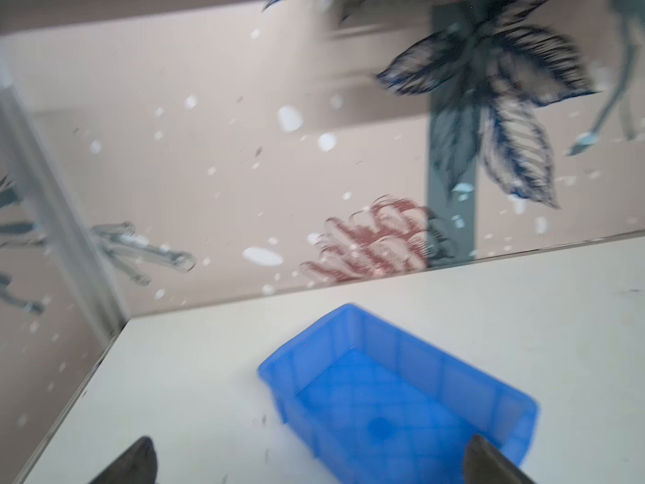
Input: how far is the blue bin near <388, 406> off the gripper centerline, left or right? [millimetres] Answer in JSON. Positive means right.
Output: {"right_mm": 79}
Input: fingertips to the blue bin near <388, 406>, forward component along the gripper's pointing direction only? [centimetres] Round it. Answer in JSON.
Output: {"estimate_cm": 16}
